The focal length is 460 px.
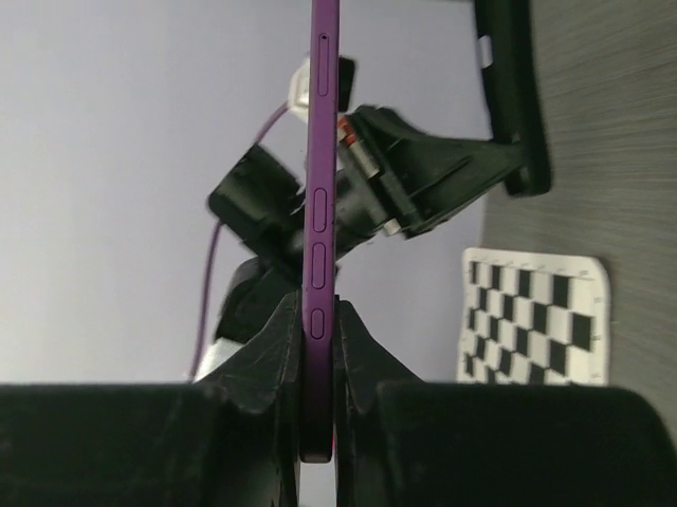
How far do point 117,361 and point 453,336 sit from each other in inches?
22.67

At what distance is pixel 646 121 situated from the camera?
0.40 metres

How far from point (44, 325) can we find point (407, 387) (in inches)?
32.57

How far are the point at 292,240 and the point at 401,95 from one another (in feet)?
1.49

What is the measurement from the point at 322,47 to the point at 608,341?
1.413ft

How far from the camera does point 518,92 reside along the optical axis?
0.925ft

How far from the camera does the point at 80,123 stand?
66.7cm

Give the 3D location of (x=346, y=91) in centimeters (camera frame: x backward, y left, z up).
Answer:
(-36.9, -0.6, 13.1)

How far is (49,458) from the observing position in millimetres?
31

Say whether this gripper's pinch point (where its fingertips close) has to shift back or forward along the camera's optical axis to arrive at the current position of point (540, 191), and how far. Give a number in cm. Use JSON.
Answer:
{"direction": "forward", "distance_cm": 13.7}

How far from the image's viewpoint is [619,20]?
43.1 cm

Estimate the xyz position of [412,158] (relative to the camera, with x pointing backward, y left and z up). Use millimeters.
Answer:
(-322, -51, 66)

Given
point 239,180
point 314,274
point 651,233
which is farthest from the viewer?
point 651,233

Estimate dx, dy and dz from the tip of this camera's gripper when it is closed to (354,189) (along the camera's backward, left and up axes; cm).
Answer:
(-18.7, -1.8, 6.4)

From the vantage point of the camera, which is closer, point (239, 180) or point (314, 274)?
point (314, 274)

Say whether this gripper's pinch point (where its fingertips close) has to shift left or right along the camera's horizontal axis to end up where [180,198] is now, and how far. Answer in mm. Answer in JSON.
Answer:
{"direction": "left", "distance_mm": 241}

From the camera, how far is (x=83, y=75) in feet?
2.15

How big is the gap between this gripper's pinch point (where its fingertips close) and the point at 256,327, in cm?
24.1

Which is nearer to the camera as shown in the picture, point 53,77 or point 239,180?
point 239,180

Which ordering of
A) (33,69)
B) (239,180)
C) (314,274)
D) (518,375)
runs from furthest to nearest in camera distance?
(33,69) → (518,375) → (239,180) → (314,274)

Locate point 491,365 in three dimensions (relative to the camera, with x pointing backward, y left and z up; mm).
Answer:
(-665, -221, -163)

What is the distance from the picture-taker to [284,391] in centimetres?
8.2

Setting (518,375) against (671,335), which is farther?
(518,375)

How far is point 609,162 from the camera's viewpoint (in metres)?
0.44

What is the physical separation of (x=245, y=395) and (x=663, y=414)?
0.43 m

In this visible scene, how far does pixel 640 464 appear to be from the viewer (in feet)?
0.10

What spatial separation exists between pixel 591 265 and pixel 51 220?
0.73 metres
